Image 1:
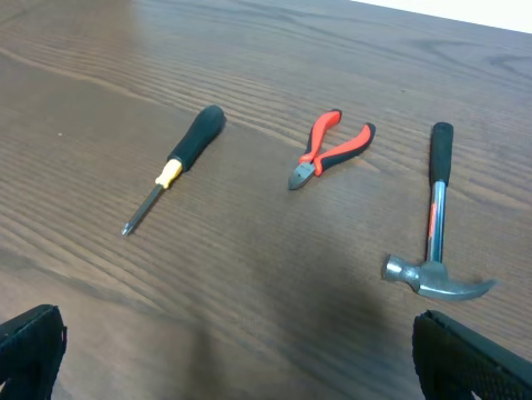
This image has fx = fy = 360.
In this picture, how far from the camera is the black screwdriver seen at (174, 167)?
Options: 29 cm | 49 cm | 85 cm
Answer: 29 cm
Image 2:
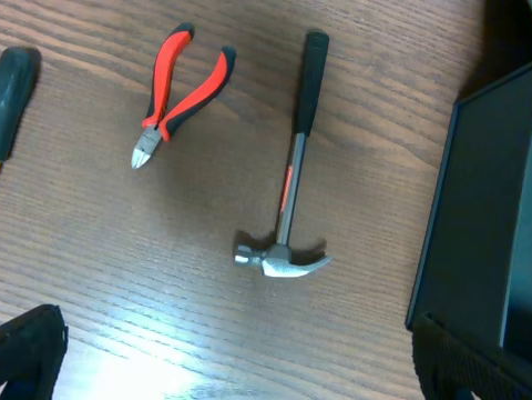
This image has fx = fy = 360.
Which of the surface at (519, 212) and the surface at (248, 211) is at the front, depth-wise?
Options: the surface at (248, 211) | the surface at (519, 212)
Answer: the surface at (519, 212)
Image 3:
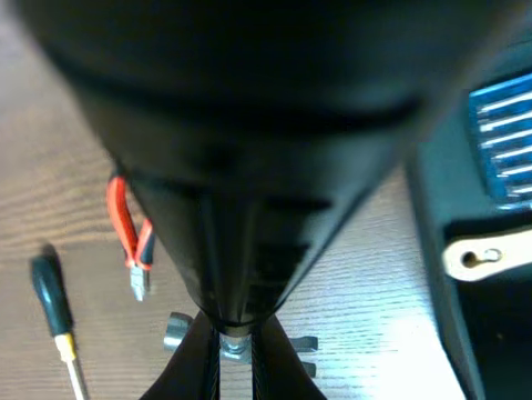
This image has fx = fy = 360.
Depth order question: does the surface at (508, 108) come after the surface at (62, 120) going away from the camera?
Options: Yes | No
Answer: No
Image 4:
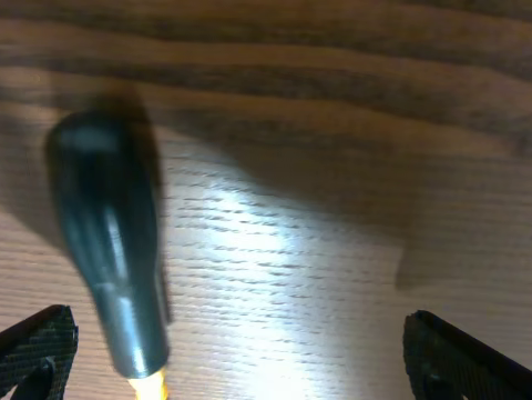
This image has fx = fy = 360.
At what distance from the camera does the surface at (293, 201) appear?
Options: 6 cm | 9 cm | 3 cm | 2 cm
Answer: 9 cm
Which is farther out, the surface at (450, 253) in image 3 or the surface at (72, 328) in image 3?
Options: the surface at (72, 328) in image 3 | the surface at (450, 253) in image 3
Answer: the surface at (72, 328) in image 3
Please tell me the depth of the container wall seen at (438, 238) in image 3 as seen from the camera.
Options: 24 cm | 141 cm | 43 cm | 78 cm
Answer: 24 cm
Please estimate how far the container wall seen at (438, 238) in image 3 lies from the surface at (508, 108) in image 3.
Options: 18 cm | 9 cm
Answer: 9 cm
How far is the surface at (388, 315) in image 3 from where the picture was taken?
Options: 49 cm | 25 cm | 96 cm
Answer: 25 cm
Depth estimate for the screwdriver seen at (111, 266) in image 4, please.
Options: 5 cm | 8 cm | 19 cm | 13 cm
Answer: 8 cm
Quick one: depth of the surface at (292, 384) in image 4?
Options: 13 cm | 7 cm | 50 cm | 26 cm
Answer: 13 cm
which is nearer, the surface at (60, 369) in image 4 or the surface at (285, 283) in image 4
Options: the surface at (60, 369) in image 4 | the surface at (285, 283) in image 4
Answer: the surface at (60, 369) in image 4
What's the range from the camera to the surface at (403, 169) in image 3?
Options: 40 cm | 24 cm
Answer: 24 cm
